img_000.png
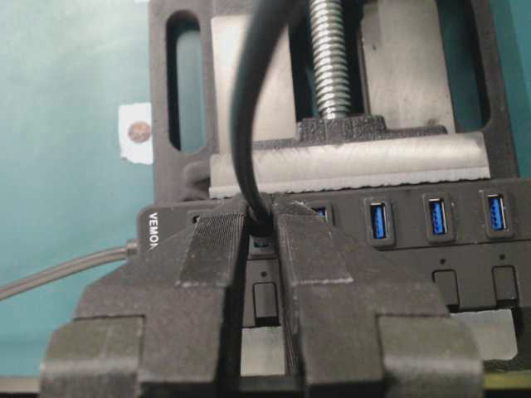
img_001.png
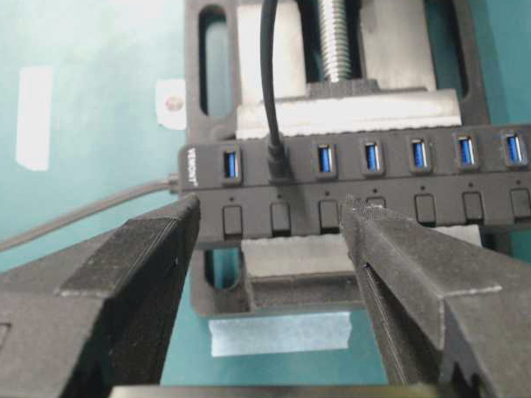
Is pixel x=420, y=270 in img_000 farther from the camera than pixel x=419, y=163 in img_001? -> No
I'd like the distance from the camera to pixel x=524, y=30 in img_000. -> About 26.2 centimeters
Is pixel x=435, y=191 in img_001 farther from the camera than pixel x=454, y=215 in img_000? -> Yes
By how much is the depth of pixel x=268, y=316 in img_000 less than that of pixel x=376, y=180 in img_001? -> 6.0 centimeters
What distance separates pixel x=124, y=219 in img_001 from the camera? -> About 30.9 centimeters
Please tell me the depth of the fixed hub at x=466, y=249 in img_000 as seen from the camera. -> About 18.8 centimeters
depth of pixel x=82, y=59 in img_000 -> About 26.7 centimeters
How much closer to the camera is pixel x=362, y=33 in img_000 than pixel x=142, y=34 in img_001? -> 10.5 centimeters
